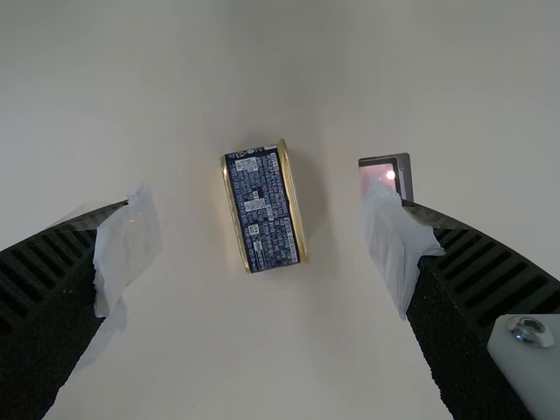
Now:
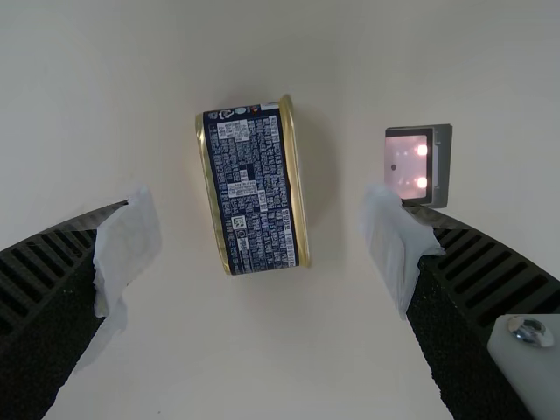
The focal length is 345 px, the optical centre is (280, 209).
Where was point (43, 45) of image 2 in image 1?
[111, 119]
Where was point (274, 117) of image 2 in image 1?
[274, 154]
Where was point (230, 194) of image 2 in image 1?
[246, 209]
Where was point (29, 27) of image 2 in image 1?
[102, 108]
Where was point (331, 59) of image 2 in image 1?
[312, 112]
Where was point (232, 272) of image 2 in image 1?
[250, 269]
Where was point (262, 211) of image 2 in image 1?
[269, 220]
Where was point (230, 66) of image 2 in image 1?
[240, 123]
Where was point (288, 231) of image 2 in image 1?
[289, 234]
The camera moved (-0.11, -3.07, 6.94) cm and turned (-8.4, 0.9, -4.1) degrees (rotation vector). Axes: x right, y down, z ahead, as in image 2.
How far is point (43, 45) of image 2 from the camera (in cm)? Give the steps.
Match in image 1: (111, 119)
Lens distortion: small
Without the rotation = (111, 119) rotated by (8.4, -0.9, 4.1) degrees = (104, 48)
Disparity in x = 104 - 43 = 61 px
Pixels from centre = 104 - 280 = -176 px
Depth = (focal length * move right - pixels from centre * move ahead) / disparity = (345 * (-0.11) - (-176) * 6.94) / 61 = (-37.95 - (-1221.44)) / 61 = 1183.49 / 61 = 19.4 cm
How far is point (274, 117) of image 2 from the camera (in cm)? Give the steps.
Match in image 1: (274, 154)
Lens distortion: small
Without the rotation = (274, 154) rotated by (8.4, -0.9, 4.1) degrees = (274, 100)
Disparity in y = 100 - 117 = -17 px
Pixels from centre = 100 - 209 = -109 px
Depth = (focal length * move down - pixels from centre * move ahead) / disparity = (345 * (-3.07) - (-109) * 6.94) / (-17) = (-1059.15 - (-756.46)) / (-17) = -302.69 / (-17) = 17.8 cm
